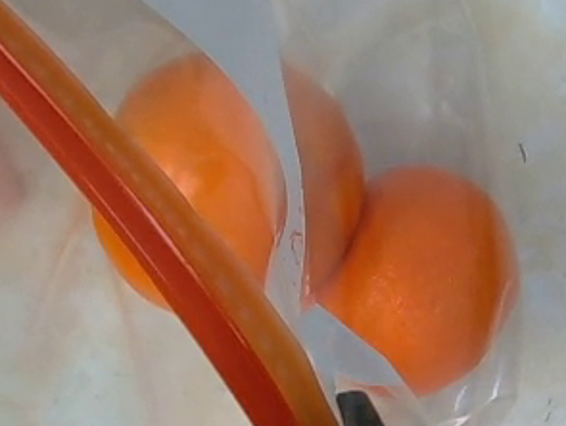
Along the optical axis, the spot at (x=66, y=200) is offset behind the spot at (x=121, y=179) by 21.8 centimetres.
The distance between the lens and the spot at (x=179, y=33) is 32.8 centimetres.
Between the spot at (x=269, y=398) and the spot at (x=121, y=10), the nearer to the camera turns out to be the spot at (x=269, y=398).
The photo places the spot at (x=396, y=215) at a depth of 24.9 centimetres.
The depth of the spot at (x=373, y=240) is 24.4 centimetres.
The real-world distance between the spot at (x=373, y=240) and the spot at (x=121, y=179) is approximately 15.4 centimetres.
